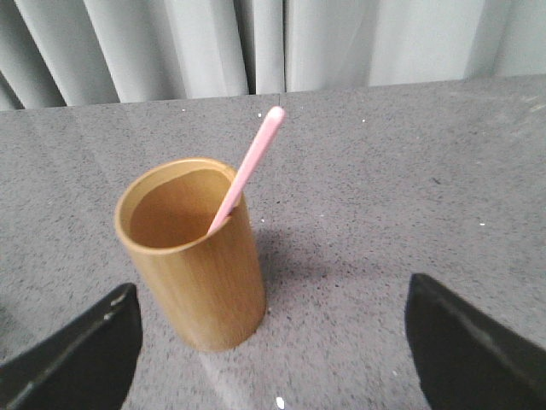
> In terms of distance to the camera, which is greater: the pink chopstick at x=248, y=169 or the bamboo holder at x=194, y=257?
the bamboo holder
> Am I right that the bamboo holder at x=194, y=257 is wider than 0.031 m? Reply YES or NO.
YES
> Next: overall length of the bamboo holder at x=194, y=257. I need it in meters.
0.146 m
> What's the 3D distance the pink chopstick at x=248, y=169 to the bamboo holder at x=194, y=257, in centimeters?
6.6 cm
